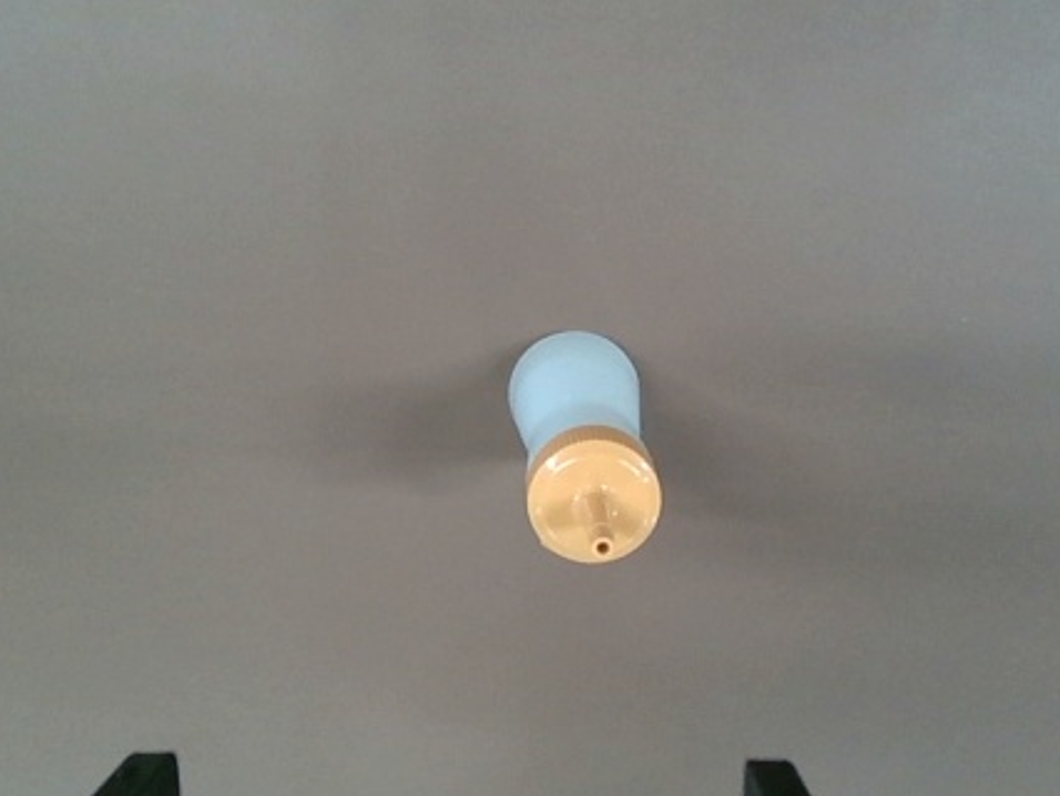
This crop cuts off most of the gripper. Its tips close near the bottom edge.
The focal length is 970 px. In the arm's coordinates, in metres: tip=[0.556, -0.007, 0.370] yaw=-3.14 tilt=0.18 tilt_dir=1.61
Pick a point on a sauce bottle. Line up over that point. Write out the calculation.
Sauce bottle: pixel (581, 456)
Spot straight below the gripper: (500, 343)
Offset right in the picture ≈ 0.033 m
Offset up in the picture ≈ -0.014 m
Picture right, in the arm's axes = (cos(yaw), sin(yaw)) = (cos(-3.14), sin(-3.14)) = (-1.000, -0.002)
Picture up, in the arm's axes = (-sin(yaw), cos(yaw)) = (0.002, -1.000)
Move = offset right × picture right + offset up × picture up = 0.033 × (-1.000, -0.002) + (-0.014) × (0.002, -1.000) = (-0.033, 0.014) m
Goal = tip + move = (0.556, -0.007) + (-0.033, 0.014) = (0.523, 0.007) m
Length of the move = √((-0.033)² + 0.014²) = 0.036 m
Lined up before the move (within 0.02 m)? 0.036 ≥ 0.02, so no
